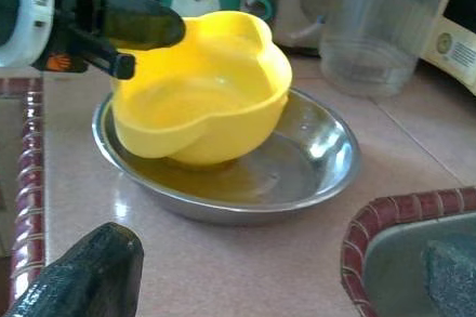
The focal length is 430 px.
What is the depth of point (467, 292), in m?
0.08
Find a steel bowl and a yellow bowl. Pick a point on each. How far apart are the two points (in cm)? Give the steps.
Steel bowl: pixel (308, 160), depth ≈ 31.6 cm
Yellow bowl: pixel (202, 98), depth ≈ 29.9 cm
Offset in the image plane ≈ 8.6 cm
Depth offset = 31.6 - 29.9 = 1.7 cm
Total distance = √(offset in the image plane² + depth offset²) = √(8.6² + 1.7²) = 8.8 cm
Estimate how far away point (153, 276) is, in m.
0.22
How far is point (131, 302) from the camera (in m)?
0.09
